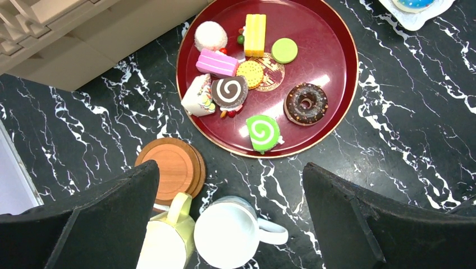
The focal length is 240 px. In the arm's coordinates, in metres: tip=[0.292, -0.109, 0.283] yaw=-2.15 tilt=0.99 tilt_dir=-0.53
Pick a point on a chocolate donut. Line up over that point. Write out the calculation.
Chocolate donut: pixel (306, 98)
Where the gripper would land: (242, 164)
Offset right in the picture ≈ 0.105 m
Offset up in the picture ≈ 0.107 m
Picture right, in the arm's axes = (cos(yaw), sin(yaw)) = (cos(-2.15), sin(-2.15)) = (-0.547, -0.837)
Picture up, in the arm's axes = (-sin(yaw), cos(yaw)) = (0.837, -0.547)
Move = offset right × picture right + offset up × picture up = 0.105 × (-0.547, -0.837) + 0.107 × (0.837, -0.547) = (0.032, -0.146) m
New position = tip + move = (0.292, -0.109) + (0.032, -0.146) = (0.324, -0.255) m
Length of the move = √(0.032² + (-0.146)²) = 0.149 m
Lined up already (within 0.02 m)? 0.149 ≥ 0.02, so no
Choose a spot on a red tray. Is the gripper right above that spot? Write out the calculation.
Red tray: pixel (305, 21)
Where the gripper would land: (242, 164)
Offset right in the picture ≈ 0.112 m
Offset up in the picture ≈ 0.253 m
Picture right, in the arm's axes = (cos(yaw), sin(yaw)) = (cos(-2.15), sin(-2.15)) = (-0.547, -0.837)
Picture up, in the arm's axes = (-sin(yaw), cos(yaw)) = (0.837, -0.547)
Move = offset right × picture right + offset up × picture up = 0.112 × (-0.547, -0.837) + 0.253 × (0.837, -0.547) = (0.150, -0.232) m
New position = tip + move = (0.292, -0.109) + (0.150, -0.232) = (0.442, -0.341) m
Length of the move = √(0.150² + (-0.232)²) = 0.276 m
Lined up (within 0.02 m)? 0.276 ≥ 0.02, so no
